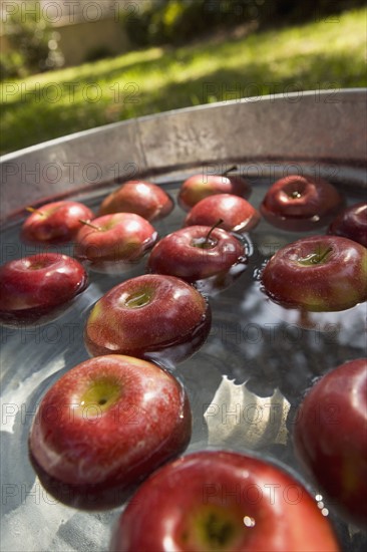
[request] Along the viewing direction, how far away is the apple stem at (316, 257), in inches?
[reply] 20 inches or so.
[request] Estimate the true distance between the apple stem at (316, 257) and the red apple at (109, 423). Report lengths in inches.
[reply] Around 7 inches, point to point.
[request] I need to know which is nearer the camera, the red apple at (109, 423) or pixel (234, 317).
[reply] The nearer one is the red apple at (109, 423).
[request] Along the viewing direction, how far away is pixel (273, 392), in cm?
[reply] Roughly 42 centimetres from the viewpoint.
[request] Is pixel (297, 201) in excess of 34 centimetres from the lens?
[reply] yes
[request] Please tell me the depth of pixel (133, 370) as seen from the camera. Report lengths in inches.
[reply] I'd say 16 inches.
